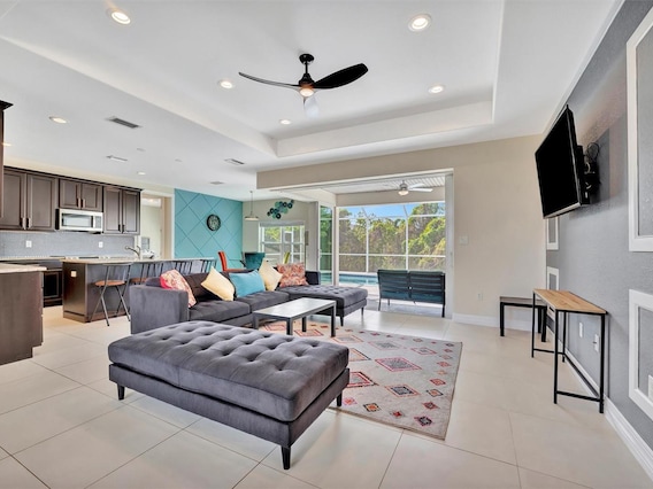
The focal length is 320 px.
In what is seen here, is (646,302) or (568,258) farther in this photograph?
(568,258)

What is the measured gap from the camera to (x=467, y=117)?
407 cm

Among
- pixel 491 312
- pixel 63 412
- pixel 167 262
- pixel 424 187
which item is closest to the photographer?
pixel 63 412

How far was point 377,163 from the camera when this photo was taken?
5.41 metres

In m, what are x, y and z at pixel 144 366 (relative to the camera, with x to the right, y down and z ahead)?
(-1.21, 0.81, 2.12)

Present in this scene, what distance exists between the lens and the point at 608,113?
2.24 metres

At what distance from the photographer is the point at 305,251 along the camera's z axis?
9969mm

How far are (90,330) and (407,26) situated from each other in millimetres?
5150

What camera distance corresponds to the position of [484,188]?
4.63 m

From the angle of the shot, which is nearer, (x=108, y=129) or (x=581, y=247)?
(x=581, y=247)

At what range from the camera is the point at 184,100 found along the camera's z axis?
3805 millimetres

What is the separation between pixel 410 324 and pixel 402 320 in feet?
0.70

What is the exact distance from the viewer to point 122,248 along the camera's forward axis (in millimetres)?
7466

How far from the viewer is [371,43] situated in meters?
2.79

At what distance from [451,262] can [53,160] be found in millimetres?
7057

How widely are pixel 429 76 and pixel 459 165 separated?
1840mm

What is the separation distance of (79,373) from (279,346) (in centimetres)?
204

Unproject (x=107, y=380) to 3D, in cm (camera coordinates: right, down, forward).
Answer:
(-184, 115, 269)

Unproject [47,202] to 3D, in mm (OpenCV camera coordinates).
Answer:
(-5262, -793, 6050)

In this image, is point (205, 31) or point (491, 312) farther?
point (491, 312)

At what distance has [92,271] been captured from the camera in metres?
4.88

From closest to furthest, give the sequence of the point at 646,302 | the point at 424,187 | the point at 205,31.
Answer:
the point at 646,302, the point at 205,31, the point at 424,187

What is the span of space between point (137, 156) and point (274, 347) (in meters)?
4.83
